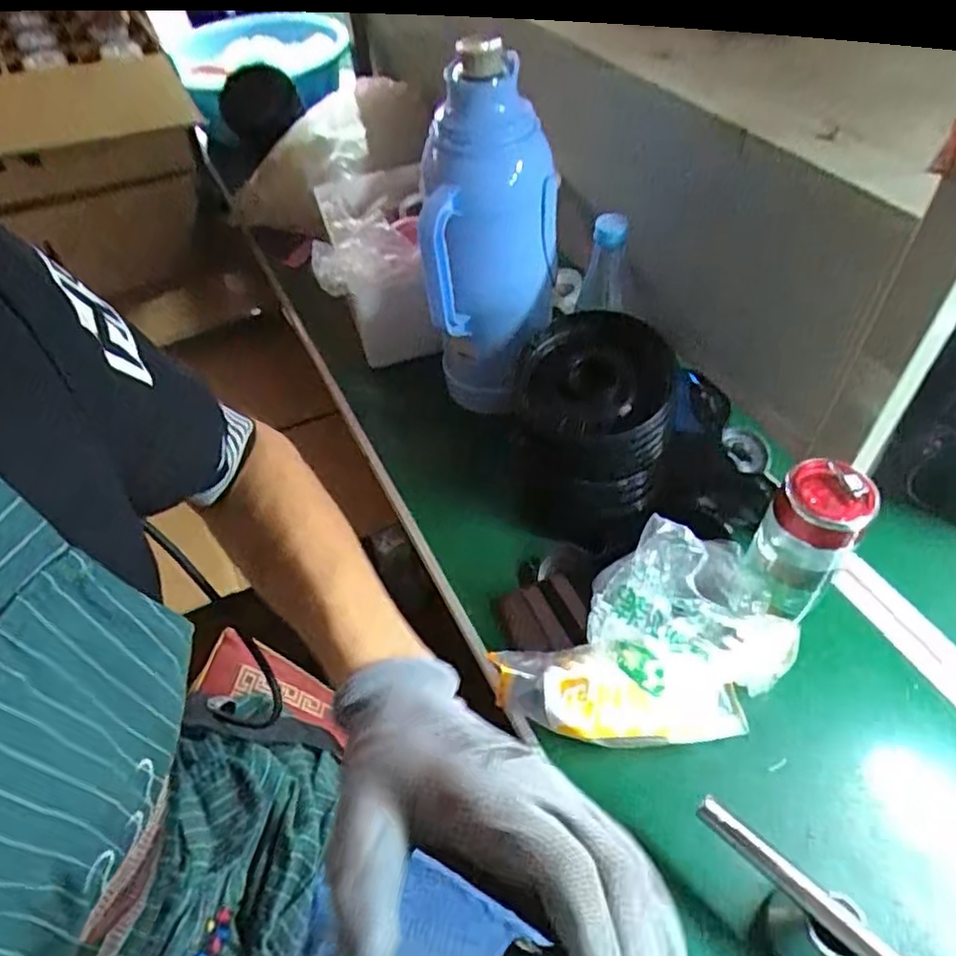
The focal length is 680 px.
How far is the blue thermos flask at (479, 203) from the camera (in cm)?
67.2
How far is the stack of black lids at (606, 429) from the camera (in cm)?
66.0
